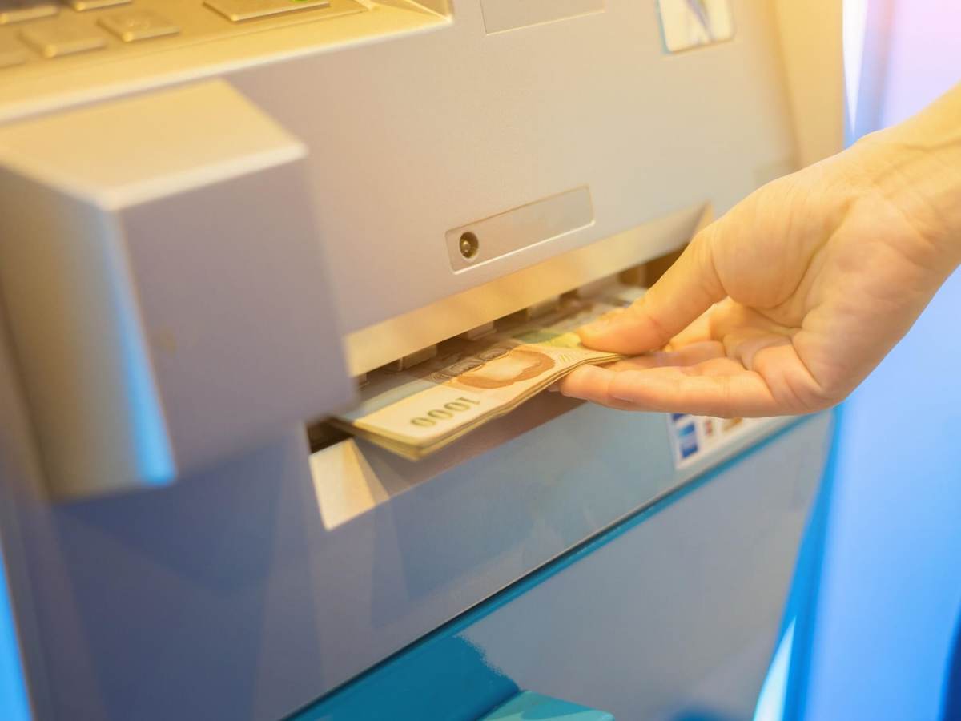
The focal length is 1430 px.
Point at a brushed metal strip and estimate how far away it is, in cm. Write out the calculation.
Location: (518, 290)
Edges: (347, 356), (711, 215)
Span in pixels = √((711 − 347)² + (356 − 215)²) = 390 px
Physical span ≈ 15.9 cm
Depth = focal length × physical span / span in pixels = 1430 × 15.9 / 390 = 58.3 cm
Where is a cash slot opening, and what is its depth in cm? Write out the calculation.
Location: (499, 325)
Edges: (306, 428), (681, 250)
Span in pixels = √((681 − 306)² + (428 − 250)²) = 415 px
Physical span ≈ 18.4 cm
Depth = focal length × physical span / span in pixels = 1430 × 18.4 / 415 = 63.4 cm
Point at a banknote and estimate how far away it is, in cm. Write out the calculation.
Location: (477, 380)
Edges: (356, 434), (642, 293)
Span in pixels = √((642 − 356)² + (434 − 293)²) = 319 px
Physical span ≈ 12.5 cm
Depth = focal length × physical span / span in pixels = 1430 × 12.5 / 319 = 56.0 cm
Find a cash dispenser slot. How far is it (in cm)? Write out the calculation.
Location: (505, 325)
Edges: (312, 452), (710, 215)
Span in pixels = √((710 − 312)² + (452 − 215)²) = 463 px
Physical span ≈ 20.4 cm
Depth = focal length × physical span / span in pixels = 1430 × 20.4 / 463 = 63.0 cm
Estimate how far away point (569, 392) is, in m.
0.57
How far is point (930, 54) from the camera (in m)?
0.69
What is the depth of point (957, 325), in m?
0.74
